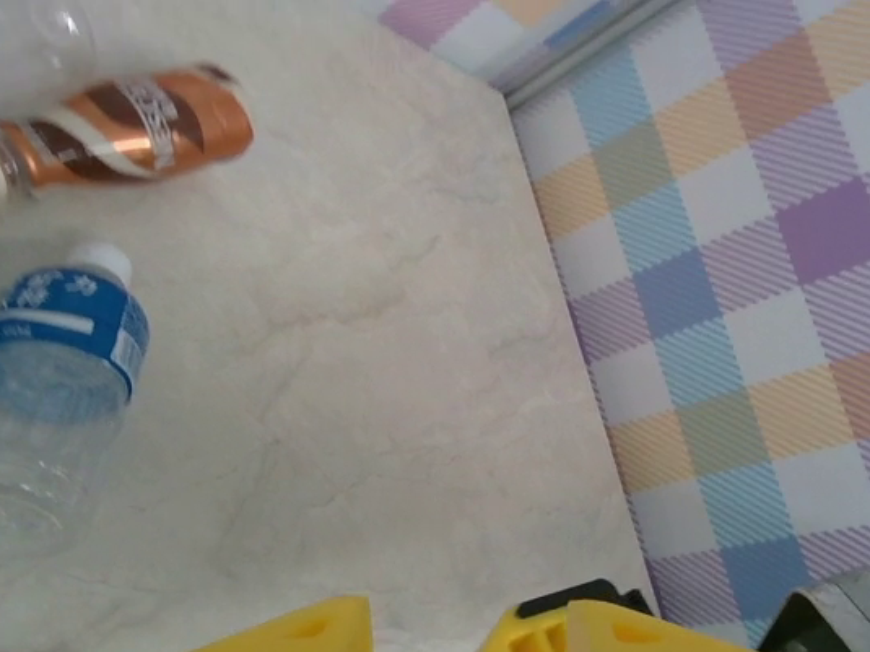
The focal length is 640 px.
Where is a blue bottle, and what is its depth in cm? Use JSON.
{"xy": [51, 373], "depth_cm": 25.5}
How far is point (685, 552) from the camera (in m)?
0.78
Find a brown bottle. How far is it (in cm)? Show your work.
Position in the image: (130, 130)
Endpoints: (90, 86), (106, 182)
Size in the image = sqrt((106 - 90)^2 + (182 - 86)^2) = 97 px
True size ≈ 4.8 cm
Distance from the camera = focal length * true size / size in the image = 640 * 4.8 / 97 = 31.7 cm
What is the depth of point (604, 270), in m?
0.83
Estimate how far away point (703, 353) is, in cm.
75.9
